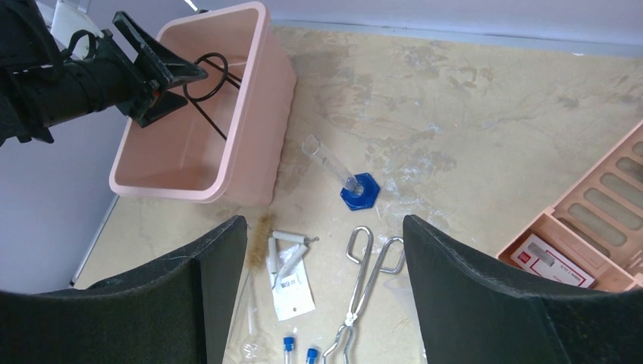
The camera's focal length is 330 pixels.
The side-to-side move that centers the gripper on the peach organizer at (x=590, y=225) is 29 cm to the right.
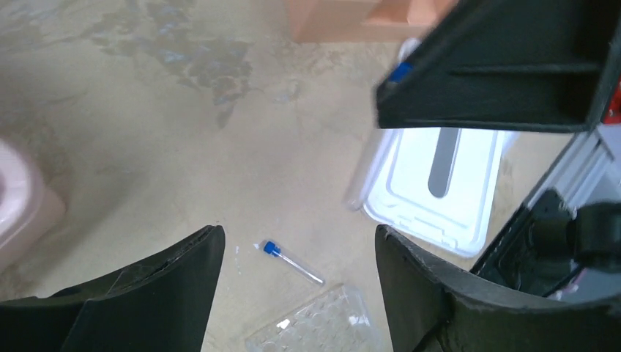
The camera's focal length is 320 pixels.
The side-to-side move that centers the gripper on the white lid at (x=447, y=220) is 19 cm to the right.
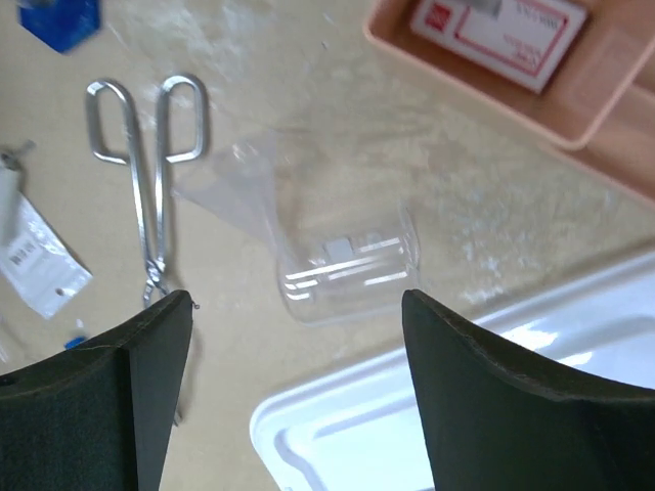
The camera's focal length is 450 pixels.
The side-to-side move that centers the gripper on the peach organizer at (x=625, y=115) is 15 cm to the right.
